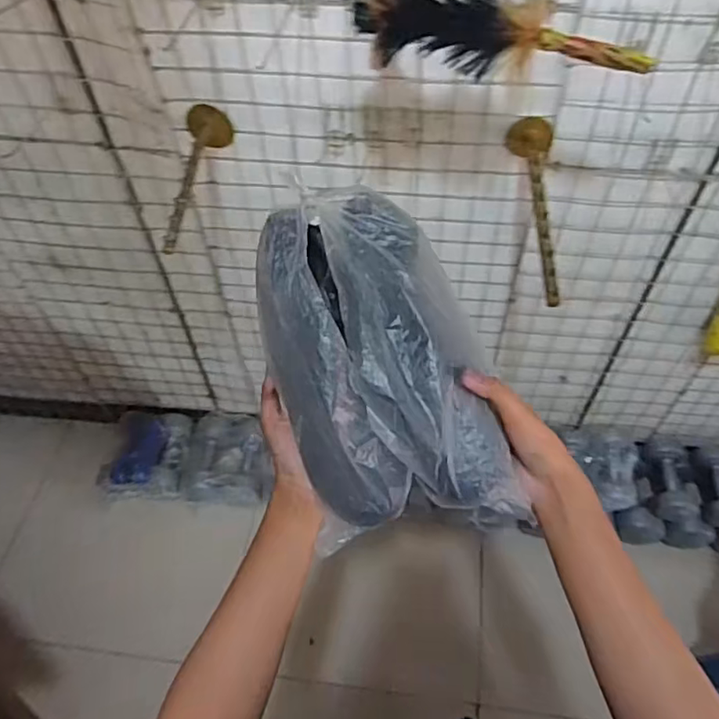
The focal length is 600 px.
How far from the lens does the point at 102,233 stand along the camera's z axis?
3.827 ft

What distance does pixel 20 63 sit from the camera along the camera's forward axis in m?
0.904

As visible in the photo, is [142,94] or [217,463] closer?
[142,94]

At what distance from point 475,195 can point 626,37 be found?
0.321 m

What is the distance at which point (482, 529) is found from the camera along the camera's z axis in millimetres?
1518

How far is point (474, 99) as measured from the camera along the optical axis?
859mm

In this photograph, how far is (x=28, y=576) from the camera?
1.621 metres

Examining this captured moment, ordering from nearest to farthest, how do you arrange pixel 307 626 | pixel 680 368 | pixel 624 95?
pixel 624 95 < pixel 680 368 < pixel 307 626

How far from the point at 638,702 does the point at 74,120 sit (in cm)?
105.1

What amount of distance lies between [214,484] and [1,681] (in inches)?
26.72

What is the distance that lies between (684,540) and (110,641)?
59.77 inches

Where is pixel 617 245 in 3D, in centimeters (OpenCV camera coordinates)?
(46.2, -20.3, 105.2)

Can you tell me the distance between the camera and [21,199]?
1.142m

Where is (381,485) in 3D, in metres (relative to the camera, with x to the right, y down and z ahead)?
(0.018, 0.098, 0.471)

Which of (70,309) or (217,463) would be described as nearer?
(70,309)

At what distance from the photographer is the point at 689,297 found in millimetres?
1127

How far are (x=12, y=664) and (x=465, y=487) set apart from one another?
156.7 cm

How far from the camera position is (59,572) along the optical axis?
5.440 feet

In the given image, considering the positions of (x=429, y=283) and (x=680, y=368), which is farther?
(x=680, y=368)

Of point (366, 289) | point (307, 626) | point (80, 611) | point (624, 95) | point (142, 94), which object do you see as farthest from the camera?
point (80, 611)

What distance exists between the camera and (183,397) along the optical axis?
5.468ft

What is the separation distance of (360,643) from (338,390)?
3.902 feet

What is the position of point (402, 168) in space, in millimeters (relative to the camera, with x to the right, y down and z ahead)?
(71, -309, 963)
